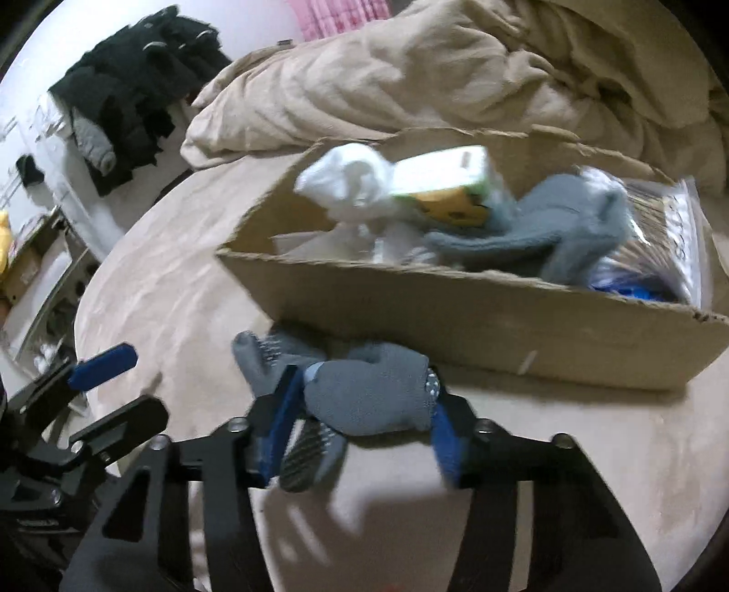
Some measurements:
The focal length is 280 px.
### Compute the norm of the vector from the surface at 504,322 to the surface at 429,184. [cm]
6.4 centimetres

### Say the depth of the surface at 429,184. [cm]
10.9 centimetres

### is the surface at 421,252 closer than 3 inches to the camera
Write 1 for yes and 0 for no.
0

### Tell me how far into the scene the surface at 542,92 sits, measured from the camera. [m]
0.185 metres

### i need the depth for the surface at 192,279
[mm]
236 millimetres

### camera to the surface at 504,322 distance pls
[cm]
8.1 centimetres

